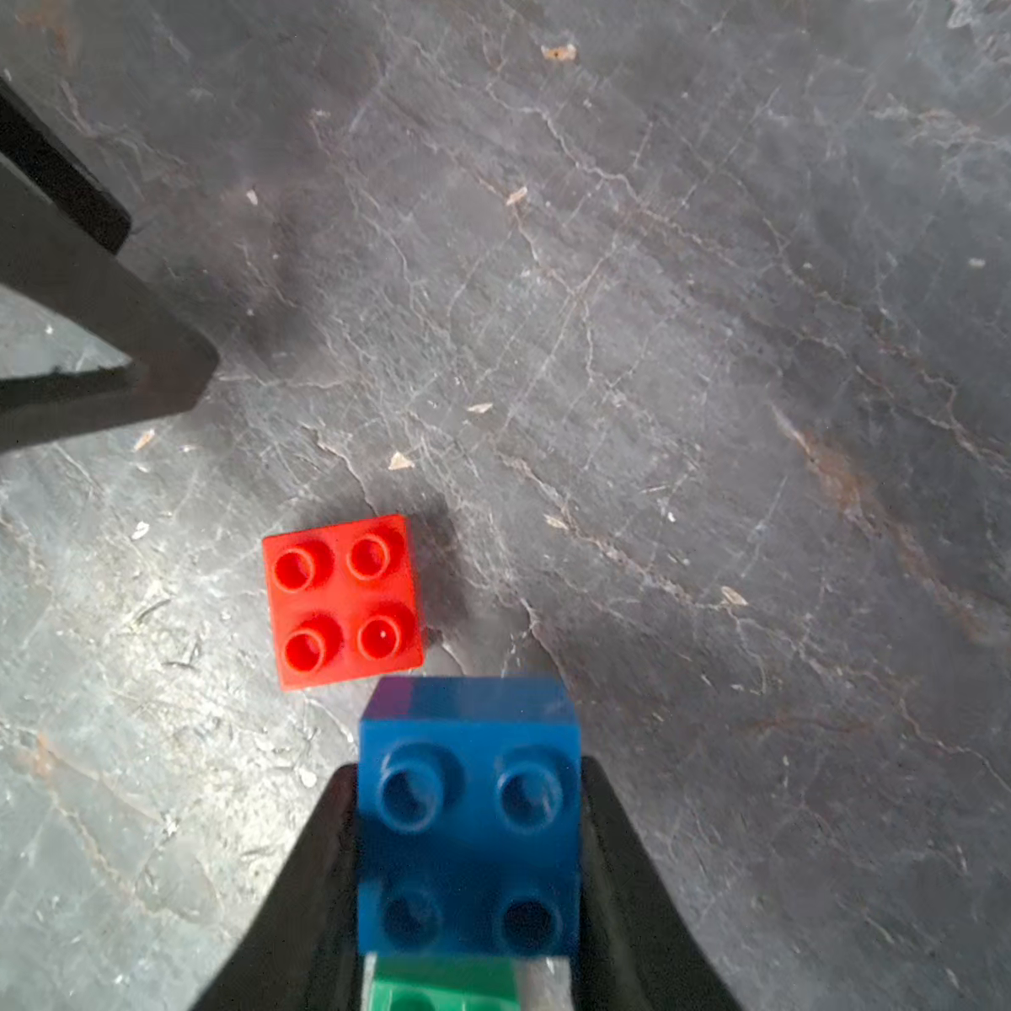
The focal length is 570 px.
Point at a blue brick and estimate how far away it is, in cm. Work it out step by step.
Pixel: (470, 746)
Opposite edges: (359, 816), (579, 817)
Apparent size = sqrt((579 - 359)^2 + (817 - 816)^2) = 220 px
Actual size: about 3.1 cm
Distance from the camera = focal length * actual size / apparent size = 570 * 3.1 / 220 = 8.0 cm
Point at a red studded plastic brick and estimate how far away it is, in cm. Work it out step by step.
Pixel: (341, 580)
Opposite edges: (270, 613), (415, 591)
Apparent size = sqrt((415 - 270)^2 + (613 - 591)^2) = 147 px
Actual size: about 3.2 cm
Distance from the camera = focal length * actual size / apparent size = 570 * 3.2 / 147 = 12.4 cm
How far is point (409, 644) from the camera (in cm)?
12.4
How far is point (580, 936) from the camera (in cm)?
7.5
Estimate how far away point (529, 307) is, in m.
0.148
